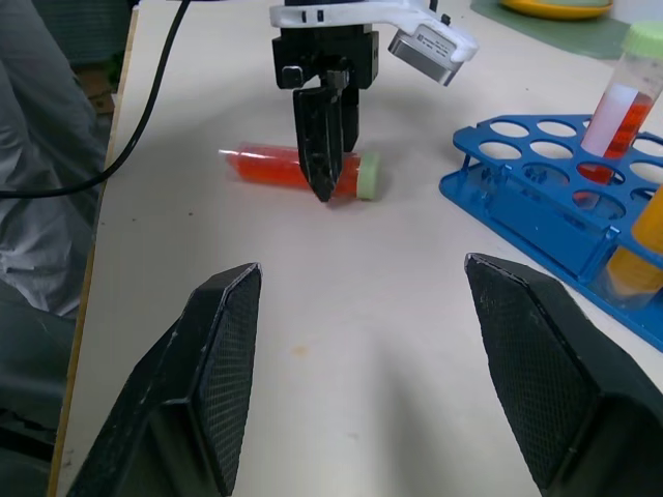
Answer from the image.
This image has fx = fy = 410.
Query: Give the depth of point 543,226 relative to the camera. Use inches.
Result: Around 9.7 inches.
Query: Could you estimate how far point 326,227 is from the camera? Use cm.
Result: It's 26.8 centimeters away.
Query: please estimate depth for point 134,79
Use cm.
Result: Somewhere near 42.0 centimeters.
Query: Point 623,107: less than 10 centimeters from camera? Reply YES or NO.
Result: NO.
